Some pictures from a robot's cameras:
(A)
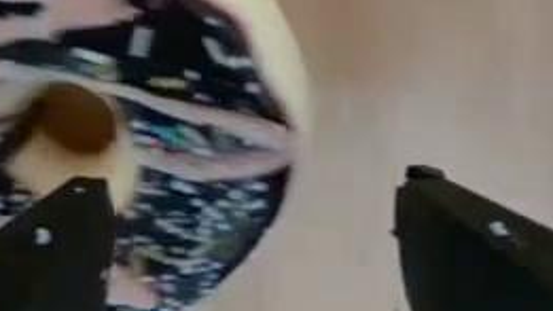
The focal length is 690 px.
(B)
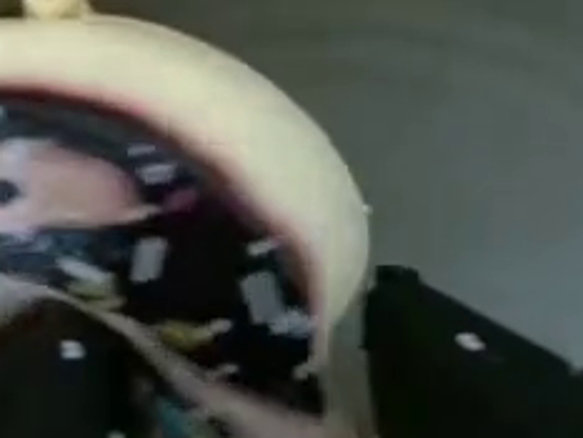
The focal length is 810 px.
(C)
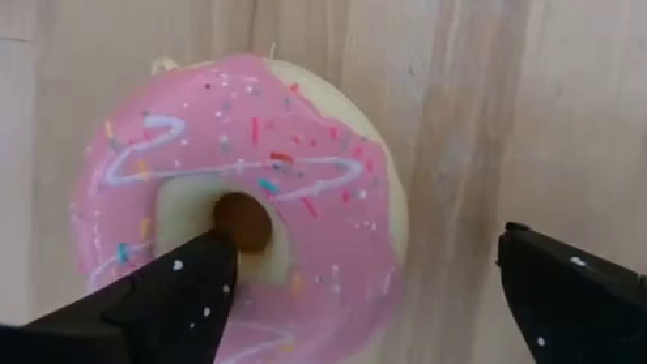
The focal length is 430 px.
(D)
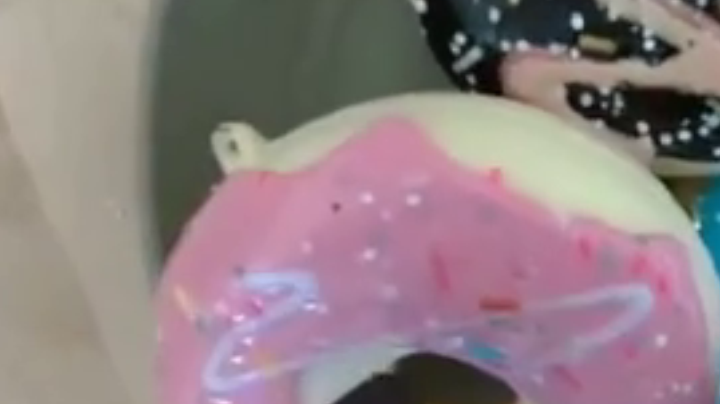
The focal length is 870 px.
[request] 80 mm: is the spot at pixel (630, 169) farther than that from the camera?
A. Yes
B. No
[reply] A
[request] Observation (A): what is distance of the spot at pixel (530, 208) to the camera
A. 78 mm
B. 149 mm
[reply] B
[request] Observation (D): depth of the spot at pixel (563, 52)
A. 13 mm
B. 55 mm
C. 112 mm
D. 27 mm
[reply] C
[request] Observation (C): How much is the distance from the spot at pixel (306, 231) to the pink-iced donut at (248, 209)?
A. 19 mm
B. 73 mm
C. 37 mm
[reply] A
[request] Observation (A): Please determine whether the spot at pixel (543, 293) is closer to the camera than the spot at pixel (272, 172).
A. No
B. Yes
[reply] B
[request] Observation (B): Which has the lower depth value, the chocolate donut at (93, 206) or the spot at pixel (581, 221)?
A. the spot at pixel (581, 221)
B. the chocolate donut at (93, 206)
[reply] B
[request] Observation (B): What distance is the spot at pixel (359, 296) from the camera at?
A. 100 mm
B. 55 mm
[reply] A
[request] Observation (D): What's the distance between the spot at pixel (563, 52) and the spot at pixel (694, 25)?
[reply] 17 mm
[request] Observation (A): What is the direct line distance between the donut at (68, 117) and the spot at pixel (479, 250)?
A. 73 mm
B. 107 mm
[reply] A
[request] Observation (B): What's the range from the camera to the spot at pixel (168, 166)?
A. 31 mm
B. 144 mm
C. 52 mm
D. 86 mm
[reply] D
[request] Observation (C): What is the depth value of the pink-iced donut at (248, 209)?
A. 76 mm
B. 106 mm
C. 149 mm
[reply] B
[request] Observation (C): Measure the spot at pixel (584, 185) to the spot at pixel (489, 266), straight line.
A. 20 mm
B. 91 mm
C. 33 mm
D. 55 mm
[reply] C
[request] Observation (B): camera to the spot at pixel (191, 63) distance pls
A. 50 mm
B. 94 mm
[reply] B
